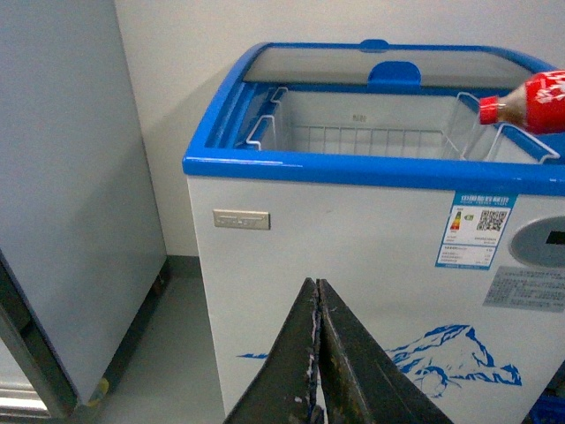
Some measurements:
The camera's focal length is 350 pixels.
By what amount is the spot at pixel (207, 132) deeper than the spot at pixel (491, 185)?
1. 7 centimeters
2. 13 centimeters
1
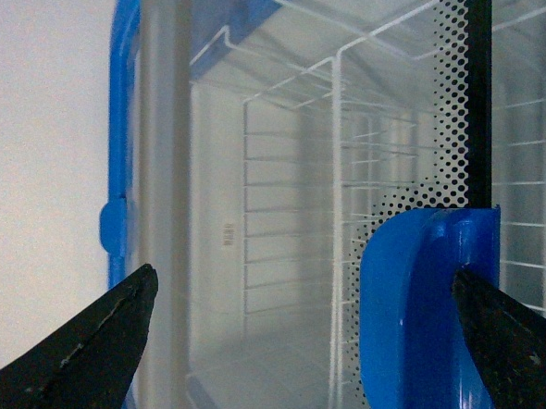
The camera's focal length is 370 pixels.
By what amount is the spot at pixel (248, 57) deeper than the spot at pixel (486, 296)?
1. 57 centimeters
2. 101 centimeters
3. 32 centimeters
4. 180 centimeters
3
